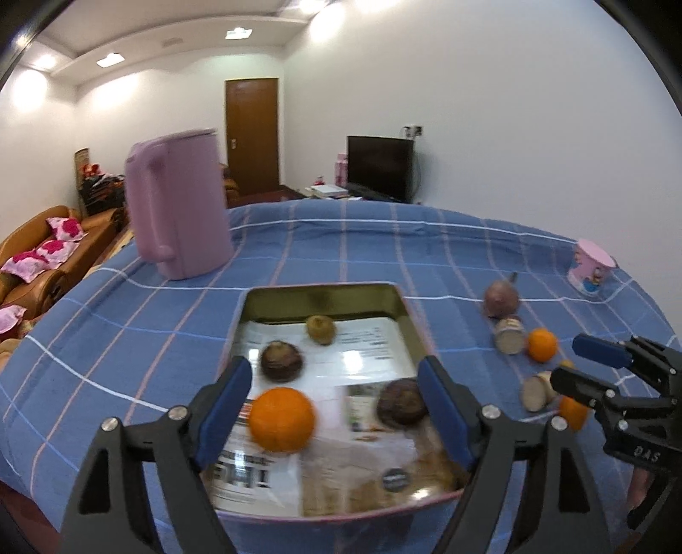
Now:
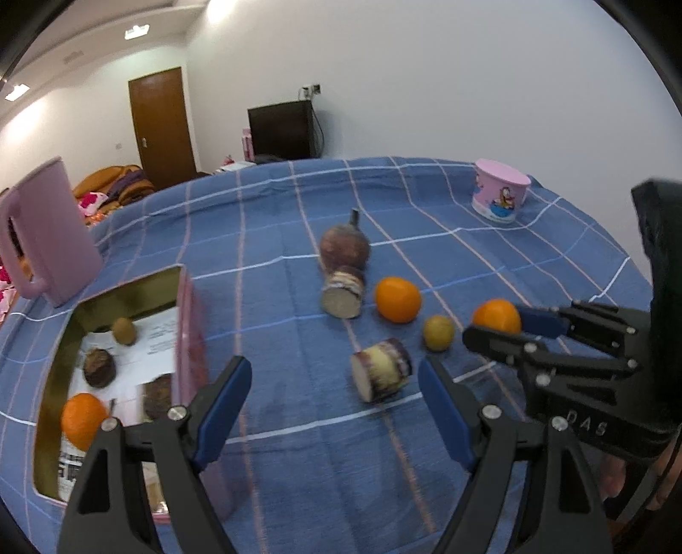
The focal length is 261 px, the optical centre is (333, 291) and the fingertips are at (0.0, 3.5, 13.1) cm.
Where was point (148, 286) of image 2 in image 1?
[343, 293]
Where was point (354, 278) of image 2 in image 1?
[521, 325]
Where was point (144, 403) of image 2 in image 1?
[380, 403]
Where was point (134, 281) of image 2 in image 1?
[338, 284]
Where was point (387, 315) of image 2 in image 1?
[535, 356]
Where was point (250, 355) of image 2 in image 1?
[452, 372]
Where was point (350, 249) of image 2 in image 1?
[513, 302]
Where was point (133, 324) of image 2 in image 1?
[332, 326]
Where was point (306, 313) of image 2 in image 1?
[482, 345]
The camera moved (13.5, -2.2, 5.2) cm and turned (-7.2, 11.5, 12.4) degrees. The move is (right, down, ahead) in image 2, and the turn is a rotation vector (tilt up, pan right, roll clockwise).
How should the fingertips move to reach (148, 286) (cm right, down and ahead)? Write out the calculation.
In image 1: (343, 293)
Lens distortion: too large to triangulate
Depth ≈ 19.9 cm
Right of the camera ≈ -17.2 cm
Down from the camera ≈ -0.5 cm
From the fingertips = (right, down, depth) − fingertips = (-17.2, -0.5, 19.9) − (0.0, 3.5, 13.1) = (-17.2, -4.0, 6.8) cm
Between the fingers? no
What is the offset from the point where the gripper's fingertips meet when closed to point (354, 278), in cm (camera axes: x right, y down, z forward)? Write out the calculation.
In image 1: (521, 325)
Lens distortion: too large to triangulate
Depth ≈ 20.7 cm
Right of the camera = (x − centre x) × depth ÷ focal length = (354 − 333) × 20.7 ÷ 261 = 1.7 cm
Down from the camera = (y − centre y) × depth ÷ focal length = (278 − 291) × 20.7 ÷ 261 = -1.0 cm
From the fingertips = (right, down, depth) − fingertips = (1.7, -1.0, 20.7) − (0.0, 3.5, 13.1) = (1.7, -4.5, 7.6) cm
Between the fingers? no
